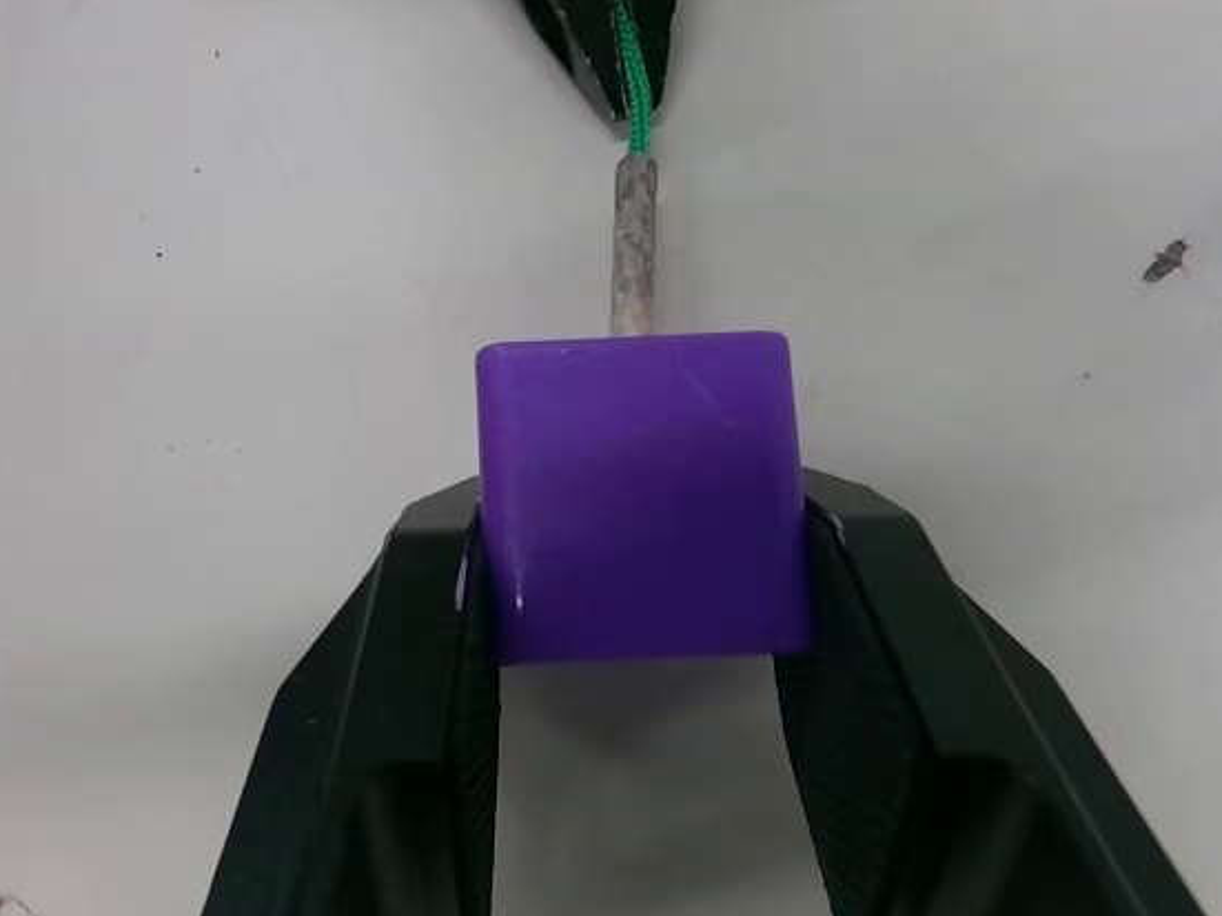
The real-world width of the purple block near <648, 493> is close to 0.029 m.
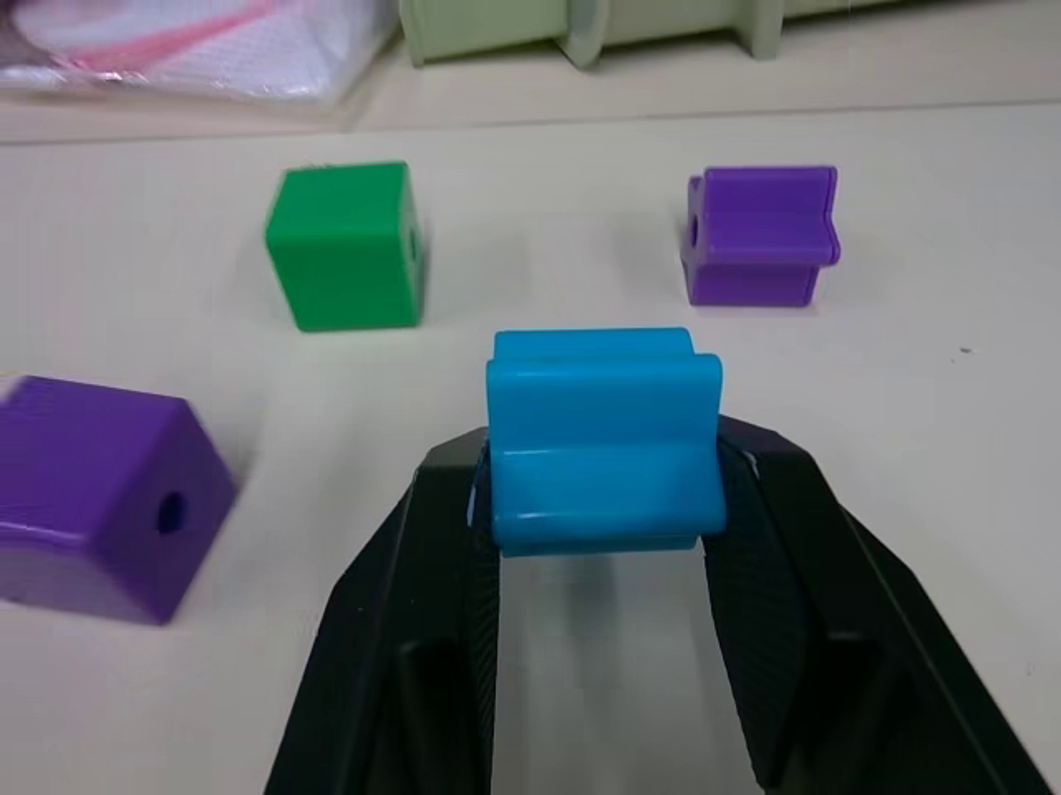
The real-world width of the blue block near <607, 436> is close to 0.030 m.
